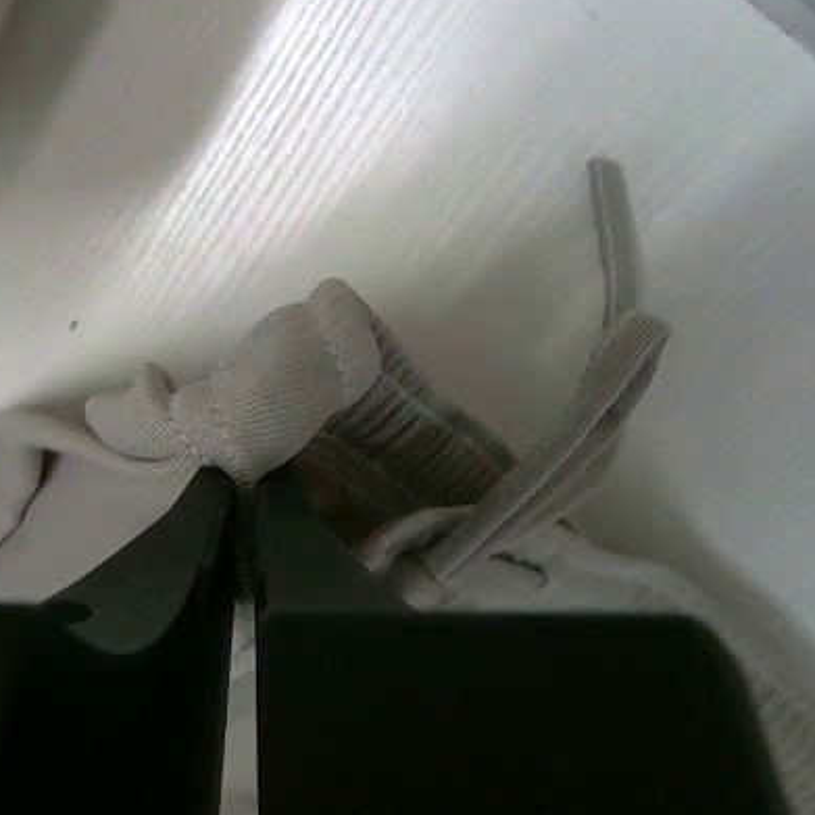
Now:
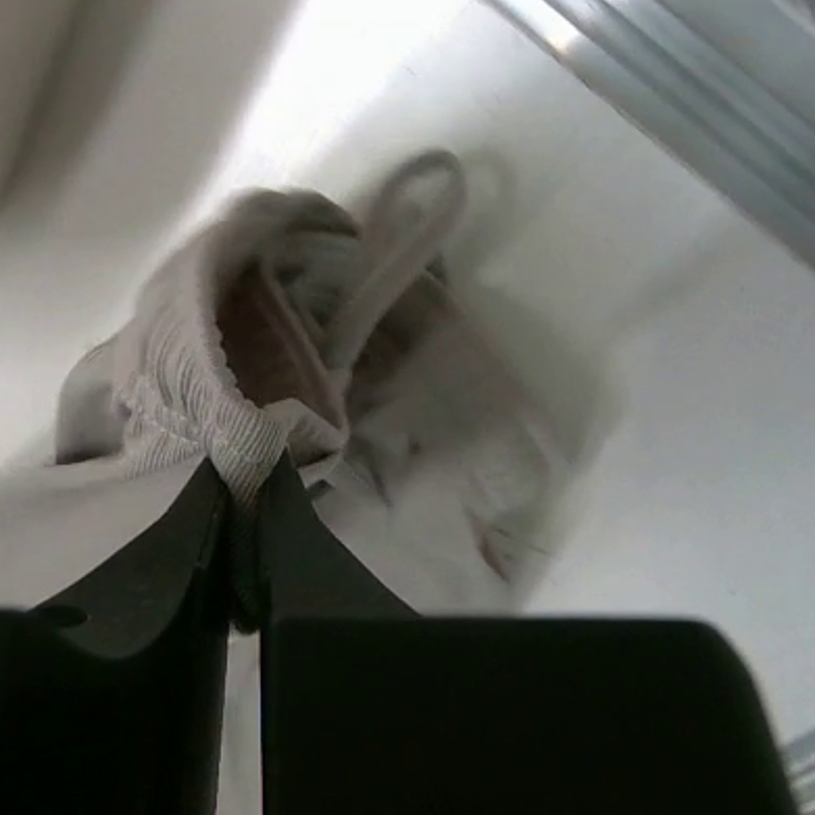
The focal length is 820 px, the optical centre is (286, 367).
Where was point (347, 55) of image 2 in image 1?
out of view
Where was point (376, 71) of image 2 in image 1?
out of view
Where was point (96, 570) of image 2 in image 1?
on the gripper
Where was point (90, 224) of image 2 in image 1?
[76, 170]
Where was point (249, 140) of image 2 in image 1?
[278, 58]
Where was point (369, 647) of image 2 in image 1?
on the gripper
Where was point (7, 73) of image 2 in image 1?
out of view
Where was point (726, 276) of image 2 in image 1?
out of view
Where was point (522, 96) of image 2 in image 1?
out of view
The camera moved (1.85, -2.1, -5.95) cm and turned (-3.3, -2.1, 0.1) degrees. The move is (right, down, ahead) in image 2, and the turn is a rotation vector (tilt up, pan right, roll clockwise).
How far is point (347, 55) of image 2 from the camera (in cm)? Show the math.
In image 1: out of view, so can't triangulate
Estimated depth ≈ 26.0 cm
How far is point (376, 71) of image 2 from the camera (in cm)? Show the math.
In image 1: out of view, so can't triangulate
Estimated depth ≈ 25.9 cm
